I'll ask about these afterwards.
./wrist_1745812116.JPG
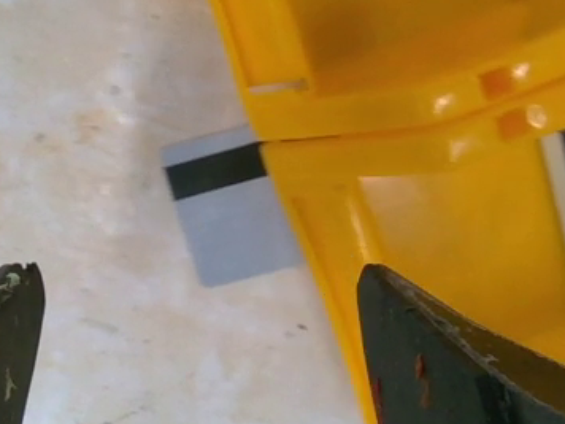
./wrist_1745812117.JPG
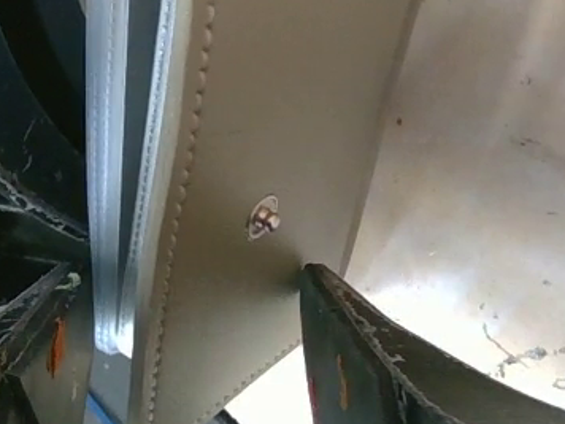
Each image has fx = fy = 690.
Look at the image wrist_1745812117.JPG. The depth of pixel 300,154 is 133 mm.
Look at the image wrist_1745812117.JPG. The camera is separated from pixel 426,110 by 151 mm.
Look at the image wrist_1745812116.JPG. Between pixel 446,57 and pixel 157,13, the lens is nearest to pixel 446,57.
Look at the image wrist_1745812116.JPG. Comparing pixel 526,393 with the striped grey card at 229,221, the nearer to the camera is pixel 526,393.
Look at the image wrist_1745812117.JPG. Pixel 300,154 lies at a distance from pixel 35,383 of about 64 mm.
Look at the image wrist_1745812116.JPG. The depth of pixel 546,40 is 156 mm.
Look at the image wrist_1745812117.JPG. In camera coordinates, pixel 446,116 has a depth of 148 mm.
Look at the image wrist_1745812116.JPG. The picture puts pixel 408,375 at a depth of 117 mm.
